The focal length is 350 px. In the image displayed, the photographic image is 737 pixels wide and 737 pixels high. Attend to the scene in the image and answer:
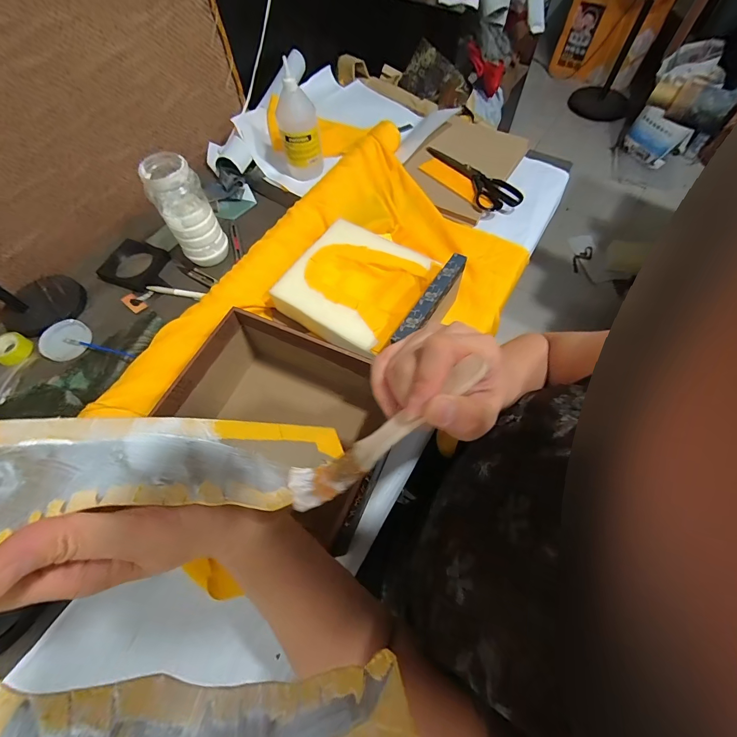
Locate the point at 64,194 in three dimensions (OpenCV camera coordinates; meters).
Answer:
(-0.536, -0.306, 0.614)

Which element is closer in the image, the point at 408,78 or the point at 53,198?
the point at 53,198

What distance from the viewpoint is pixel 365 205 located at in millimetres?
655

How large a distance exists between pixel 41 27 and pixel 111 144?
0.509 feet

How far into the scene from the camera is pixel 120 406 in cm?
46.8

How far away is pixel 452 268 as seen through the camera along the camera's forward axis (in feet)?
1.627

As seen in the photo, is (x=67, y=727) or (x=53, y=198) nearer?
(x=67, y=727)

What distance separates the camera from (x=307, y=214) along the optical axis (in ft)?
2.038

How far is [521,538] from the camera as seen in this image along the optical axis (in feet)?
0.794

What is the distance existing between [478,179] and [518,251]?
18.2 cm

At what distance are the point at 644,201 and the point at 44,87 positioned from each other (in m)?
2.222

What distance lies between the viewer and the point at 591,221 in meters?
1.612

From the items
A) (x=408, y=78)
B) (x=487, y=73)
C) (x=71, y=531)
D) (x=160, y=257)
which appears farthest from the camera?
(x=487, y=73)

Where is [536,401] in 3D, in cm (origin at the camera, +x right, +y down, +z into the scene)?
(15.3, 3.0, 31.7)

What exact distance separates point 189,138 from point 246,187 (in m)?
0.164

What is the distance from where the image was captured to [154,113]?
2.175 feet

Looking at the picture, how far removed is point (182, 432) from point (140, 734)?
0.425 feet

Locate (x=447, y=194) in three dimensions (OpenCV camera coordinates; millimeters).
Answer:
(161, -357, 715)

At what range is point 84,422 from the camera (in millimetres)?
191

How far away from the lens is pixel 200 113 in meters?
0.729

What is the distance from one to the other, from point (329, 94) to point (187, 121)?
37.3 centimetres

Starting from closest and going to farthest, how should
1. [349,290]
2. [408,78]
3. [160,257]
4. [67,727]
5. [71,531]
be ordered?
[67,727] < [71,531] < [349,290] < [160,257] < [408,78]

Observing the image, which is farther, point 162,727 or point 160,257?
point 160,257
